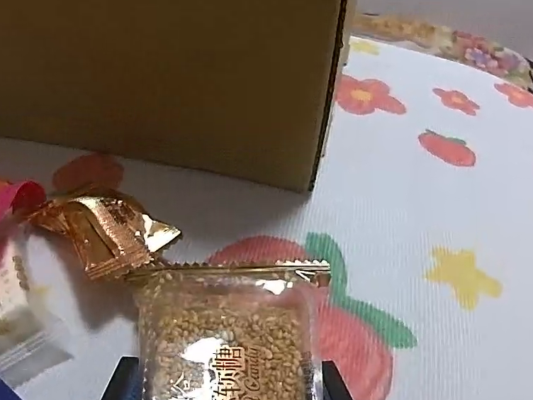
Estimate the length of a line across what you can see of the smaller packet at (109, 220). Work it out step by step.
Real size ≈ 2.8 cm
Edge pixels: (77, 254), (133, 197)
Apparent size = √((133 − 77)² + (254 − 197)²) = 80 px
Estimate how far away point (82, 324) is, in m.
0.138
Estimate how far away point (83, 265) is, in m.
0.139
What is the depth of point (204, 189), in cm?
18.4
